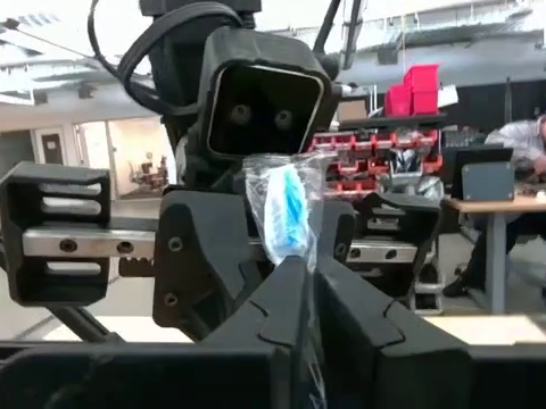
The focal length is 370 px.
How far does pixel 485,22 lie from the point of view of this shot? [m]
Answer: Looks like 3.97 m.
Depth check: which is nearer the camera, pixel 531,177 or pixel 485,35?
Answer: The nearer one is pixel 531,177.
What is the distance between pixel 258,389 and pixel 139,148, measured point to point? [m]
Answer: Estimated: 4.44 m.
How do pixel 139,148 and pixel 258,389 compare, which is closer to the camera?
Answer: Pixel 258,389.
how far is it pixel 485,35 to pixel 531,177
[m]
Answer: About 2.88 m.
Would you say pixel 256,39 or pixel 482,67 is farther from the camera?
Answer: Pixel 482,67, I'd say.
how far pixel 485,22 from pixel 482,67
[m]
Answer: Around 0.47 m, point to point.
